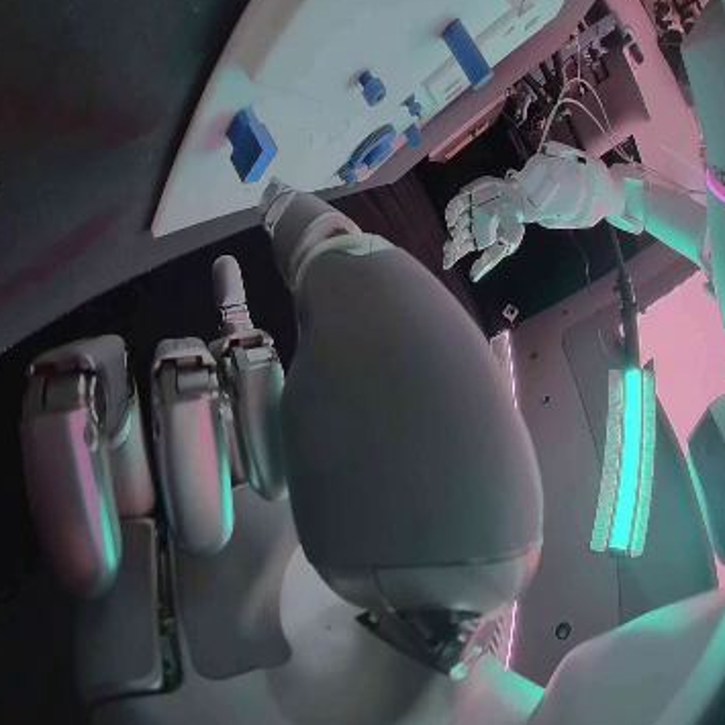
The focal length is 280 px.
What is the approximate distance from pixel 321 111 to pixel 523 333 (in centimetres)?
301.2

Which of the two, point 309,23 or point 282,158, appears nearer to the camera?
point 309,23

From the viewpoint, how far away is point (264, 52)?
2.70 inches

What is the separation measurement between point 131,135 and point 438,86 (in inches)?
10.82

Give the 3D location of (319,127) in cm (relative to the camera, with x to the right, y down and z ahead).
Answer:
(-2.7, -13.7, 16.9)

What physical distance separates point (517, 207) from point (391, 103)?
254 millimetres

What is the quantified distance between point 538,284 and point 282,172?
3.06 metres

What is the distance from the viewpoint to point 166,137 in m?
0.09

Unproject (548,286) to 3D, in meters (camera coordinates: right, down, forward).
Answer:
(1.969, -0.551, 2.541)

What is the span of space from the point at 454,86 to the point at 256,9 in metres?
0.28

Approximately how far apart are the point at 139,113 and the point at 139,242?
0.10 m

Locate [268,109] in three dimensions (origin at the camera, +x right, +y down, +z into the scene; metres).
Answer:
(-0.045, -0.106, 0.112)

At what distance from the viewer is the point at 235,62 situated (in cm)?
7.1

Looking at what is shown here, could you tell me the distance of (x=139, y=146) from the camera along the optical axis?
0.07 metres

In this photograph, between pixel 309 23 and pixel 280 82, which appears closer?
pixel 309 23

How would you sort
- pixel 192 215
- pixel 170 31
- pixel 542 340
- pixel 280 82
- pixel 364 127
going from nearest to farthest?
pixel 170 31 < pixel 280 82 < pixel 192 215 < pixel 364 127 < pixel 542 340

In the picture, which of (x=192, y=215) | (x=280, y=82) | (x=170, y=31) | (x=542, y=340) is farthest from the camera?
(x=542, y=340)

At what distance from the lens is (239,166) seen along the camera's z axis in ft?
0.35

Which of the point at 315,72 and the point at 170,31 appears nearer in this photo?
the point at 170,31

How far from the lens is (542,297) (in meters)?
2.59

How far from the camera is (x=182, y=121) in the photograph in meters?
0.08

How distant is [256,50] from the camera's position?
0.223ft

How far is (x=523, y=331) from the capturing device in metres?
2.66
